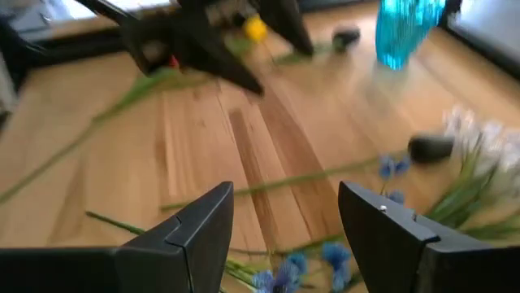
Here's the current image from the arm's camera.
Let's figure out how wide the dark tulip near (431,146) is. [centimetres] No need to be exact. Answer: I'd put it at 3 centimetres.
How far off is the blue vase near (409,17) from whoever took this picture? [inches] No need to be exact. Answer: Maybe 14 inches.
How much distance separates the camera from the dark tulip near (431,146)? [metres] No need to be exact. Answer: That's 0.28 metres.
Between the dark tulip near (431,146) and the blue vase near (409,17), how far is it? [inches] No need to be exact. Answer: Looks like 7 inches.
